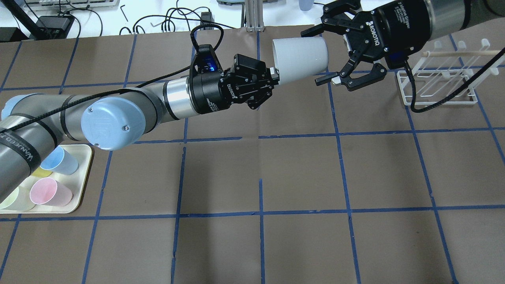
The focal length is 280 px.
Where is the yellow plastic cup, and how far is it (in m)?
(39, 171), 0.829 m
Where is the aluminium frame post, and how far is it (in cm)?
(254, 8), 97.3 cm
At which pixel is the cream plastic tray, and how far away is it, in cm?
(76, 182), 85.1 cm
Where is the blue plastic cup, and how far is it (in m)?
(61, 162), 0.806 m
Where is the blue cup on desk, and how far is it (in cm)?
(304, 5), 118.0 cm
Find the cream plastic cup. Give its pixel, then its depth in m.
(21, 200), 0.778 m
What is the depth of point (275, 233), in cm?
76.4
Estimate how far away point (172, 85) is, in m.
0.501
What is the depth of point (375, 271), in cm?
71.2
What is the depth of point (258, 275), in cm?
71.7
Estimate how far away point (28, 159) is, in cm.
37.8
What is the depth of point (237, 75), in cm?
48.2
